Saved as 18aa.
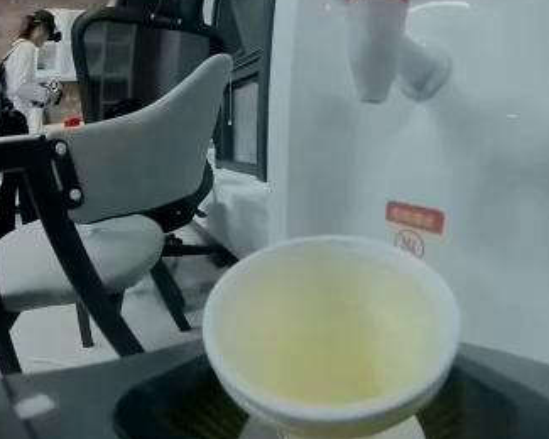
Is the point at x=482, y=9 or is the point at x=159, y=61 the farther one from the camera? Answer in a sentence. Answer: As for the point at x=482, y=9 and the point at x=159, y=61, the farther away is the point at x=159, y=61.
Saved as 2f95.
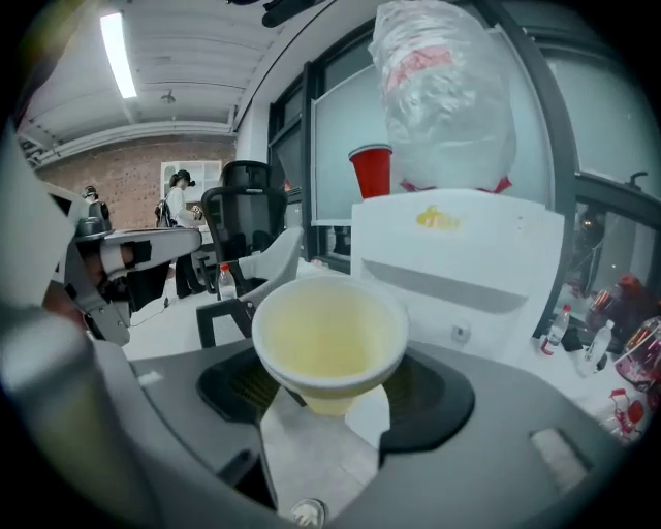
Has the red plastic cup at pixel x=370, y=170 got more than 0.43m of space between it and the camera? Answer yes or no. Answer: No
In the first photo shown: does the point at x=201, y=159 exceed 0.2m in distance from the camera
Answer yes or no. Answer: Yes
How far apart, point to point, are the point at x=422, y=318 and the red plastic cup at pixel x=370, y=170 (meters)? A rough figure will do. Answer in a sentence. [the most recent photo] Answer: The segment joining the point at x=422, y=318 and the red plastic cup at pixel x=370, y=170 has a length of 0.25m.
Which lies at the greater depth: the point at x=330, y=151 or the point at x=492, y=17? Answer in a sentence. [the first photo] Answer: Checking the point at x=330, y=151 against the point at x=492, y=17, the farther from the camera turns out to be the point at x=330, y=151.
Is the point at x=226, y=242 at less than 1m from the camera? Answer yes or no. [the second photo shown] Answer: Yes
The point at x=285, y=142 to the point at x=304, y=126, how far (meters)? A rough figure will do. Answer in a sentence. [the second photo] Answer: The segment joining the point at x=285, y=142 and the point at x=304, y=126 has a length of 0.62m.
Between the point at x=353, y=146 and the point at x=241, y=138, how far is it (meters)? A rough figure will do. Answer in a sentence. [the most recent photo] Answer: Measured point to point, the point at x=241, y=138 and the point at x=353, y=146 are 2.24m apart.
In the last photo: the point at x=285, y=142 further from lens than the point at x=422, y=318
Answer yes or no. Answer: Yes
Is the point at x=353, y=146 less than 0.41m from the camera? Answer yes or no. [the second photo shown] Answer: No
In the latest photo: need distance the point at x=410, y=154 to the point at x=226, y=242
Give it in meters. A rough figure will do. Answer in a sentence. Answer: The point at x=410, y=154 and the point at x=226, y=242 are 0.91m apart.
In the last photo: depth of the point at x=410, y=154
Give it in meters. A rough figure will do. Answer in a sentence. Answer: Along the camera's viewing axis, the point at x=410, y=154 is 0.22m out.
